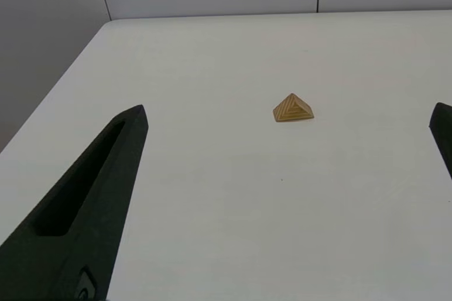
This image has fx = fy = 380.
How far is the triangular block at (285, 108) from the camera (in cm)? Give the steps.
Physical size ≈ 4.3 cm
Opposite edges: (273, 110), (308, 105)
Size in the image = sqrt((308 - 273)^2 + (110 - 105)^2) = 35 px
Distance from the camera = focal length * physical size / size in the image = 380 * 4.3 / 35 = 46.7 cm
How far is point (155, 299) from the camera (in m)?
0.294
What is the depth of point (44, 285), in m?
0.060
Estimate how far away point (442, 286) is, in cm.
29.8
